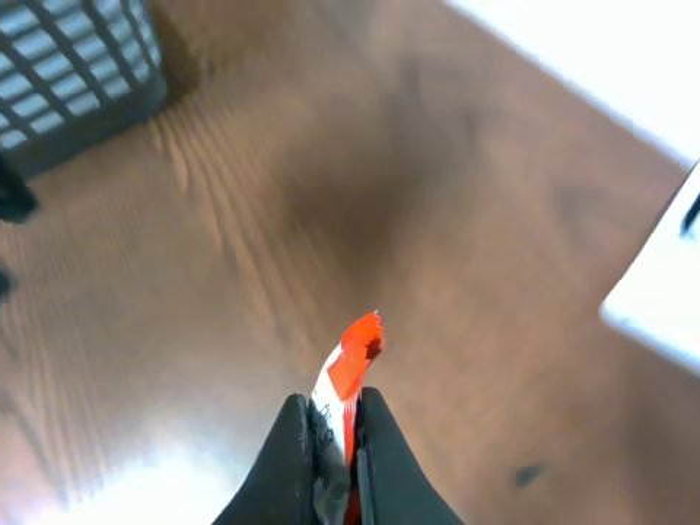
Looking through the camera, pixel column 522, row 158 is about 40 cm away.
Measured in 3D, the distance from pixel column 586, row 146 to pixel column 448, row 448 is 27 cm.
The photo places pixel column 547, row 241 at a depth of 36 cm.
The camera sees pixel column 586, row 146 at a depth of 40 cm.
Pixel column 633, row 349 lies at a distance from pixel column 91, row 477 of about 37 cm.
In this image, the depth of pixel column 633, row 349 is roughly 32 cm.
distance from pixel column 547, row 241 to pixel column 372, row 229 is roughly 13 cm
